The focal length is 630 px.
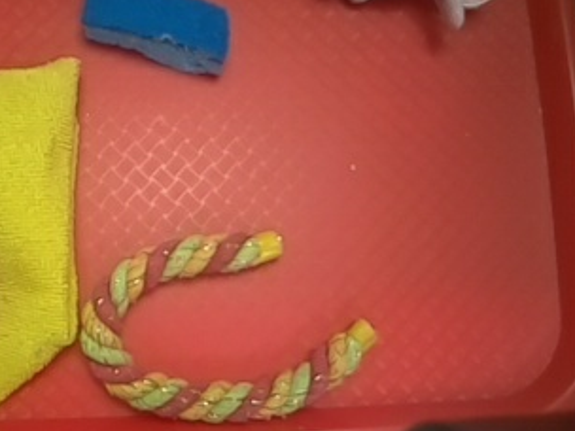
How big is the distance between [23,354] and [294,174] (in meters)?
0.150

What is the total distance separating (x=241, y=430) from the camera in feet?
0.881

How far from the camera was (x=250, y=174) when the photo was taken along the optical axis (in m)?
0.302

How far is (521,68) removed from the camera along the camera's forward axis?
0.343 m

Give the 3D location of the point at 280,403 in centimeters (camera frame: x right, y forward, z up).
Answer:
(-0.1, 27.3, -8.2)

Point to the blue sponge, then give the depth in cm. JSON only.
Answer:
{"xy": [157, 19], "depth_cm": 28.6}

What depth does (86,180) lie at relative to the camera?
28.4 cm

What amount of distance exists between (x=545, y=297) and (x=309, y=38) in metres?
0.170

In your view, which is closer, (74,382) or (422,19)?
(74,382)

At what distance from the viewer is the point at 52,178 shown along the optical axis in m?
0.251

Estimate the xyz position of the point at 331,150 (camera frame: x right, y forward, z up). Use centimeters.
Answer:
(2.1, 31.3, 3.1)

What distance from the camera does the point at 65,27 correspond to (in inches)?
11.66

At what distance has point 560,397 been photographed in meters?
0.303

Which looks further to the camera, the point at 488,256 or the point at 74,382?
the point at 488,256

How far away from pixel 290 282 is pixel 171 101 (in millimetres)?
103

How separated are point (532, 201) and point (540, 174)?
1.4 cm

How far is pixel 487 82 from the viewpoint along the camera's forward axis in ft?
1.106
